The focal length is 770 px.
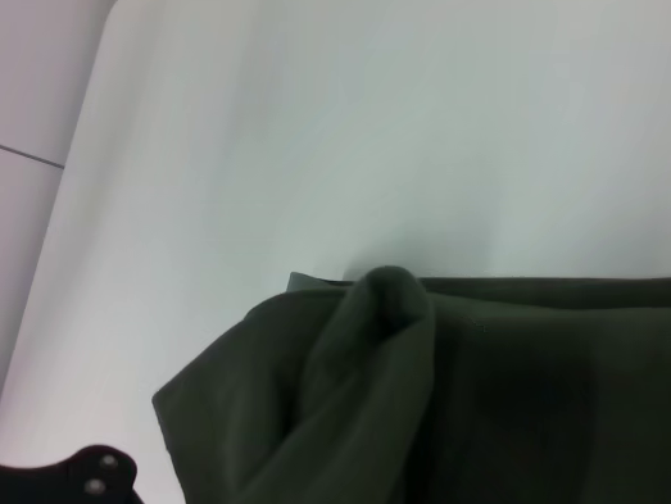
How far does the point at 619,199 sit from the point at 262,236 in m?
0.27

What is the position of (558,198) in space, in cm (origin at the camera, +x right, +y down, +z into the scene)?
(9.4, -2.3, 32.5)

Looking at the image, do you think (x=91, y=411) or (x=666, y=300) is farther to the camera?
(x=91, y=411)

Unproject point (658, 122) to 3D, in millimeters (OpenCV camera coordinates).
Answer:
(125, -50, 297)

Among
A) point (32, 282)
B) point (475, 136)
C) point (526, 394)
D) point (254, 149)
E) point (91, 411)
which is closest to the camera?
point (526, 394)

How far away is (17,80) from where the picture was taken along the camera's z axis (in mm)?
891

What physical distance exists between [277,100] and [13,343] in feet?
1.75

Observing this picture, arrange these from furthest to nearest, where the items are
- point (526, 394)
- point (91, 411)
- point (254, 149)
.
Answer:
point (91, 411), point (254, 149), point (526, 394)

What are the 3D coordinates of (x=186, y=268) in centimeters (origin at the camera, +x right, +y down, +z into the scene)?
(-11.3, 1.3, 59.6)

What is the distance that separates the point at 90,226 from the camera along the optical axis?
0.79m

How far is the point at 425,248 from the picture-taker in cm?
38.0

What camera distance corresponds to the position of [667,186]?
28.7cm

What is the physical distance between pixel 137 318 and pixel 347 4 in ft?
1.02

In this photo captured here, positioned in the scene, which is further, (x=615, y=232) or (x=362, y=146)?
(x=362, y=146)

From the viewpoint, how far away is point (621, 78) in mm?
315

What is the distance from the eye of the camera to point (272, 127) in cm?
53.9

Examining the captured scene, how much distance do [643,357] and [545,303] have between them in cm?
6.6

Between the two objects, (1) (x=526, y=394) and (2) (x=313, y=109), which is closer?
(1) (x=526, y=394)

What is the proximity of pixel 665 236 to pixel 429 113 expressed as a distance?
157 mm

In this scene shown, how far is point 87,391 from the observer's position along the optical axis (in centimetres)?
69.2

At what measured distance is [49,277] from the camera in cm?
85.0

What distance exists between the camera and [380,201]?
420 mm

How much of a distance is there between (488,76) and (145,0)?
1.822 ft
